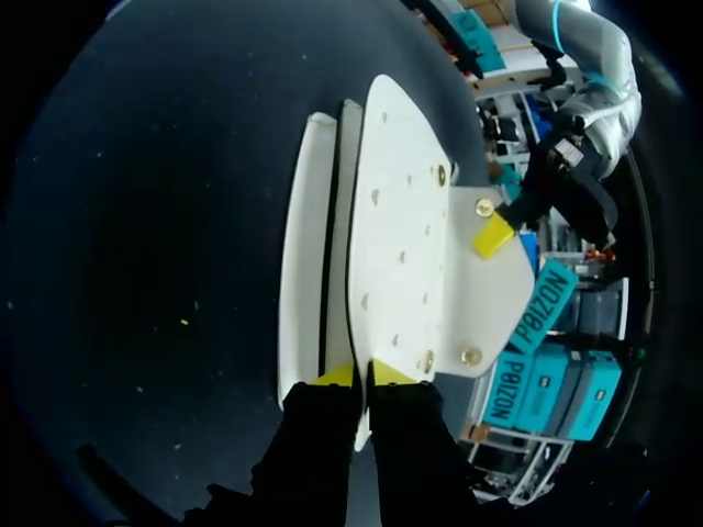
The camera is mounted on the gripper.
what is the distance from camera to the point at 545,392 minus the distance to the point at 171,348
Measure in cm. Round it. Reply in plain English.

The depth gap between the point at 171,348 and the farther point at 545,392 is 54 cm.

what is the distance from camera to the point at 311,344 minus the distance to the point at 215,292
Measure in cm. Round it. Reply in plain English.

The depth gap between the point at 215,292 and the farther point at 311,344 is 3 cm.

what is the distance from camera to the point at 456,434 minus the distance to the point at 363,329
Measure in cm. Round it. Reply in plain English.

The depth gap between the point at 363,329 and the farther point at 456,434 is 34 cm.

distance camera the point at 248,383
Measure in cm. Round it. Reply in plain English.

The point at 248,383 sits 11 cm from the camera.

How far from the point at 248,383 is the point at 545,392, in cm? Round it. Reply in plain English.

As the crow flies, the point at 545,392 to the point at 248,383 is 102 cm.

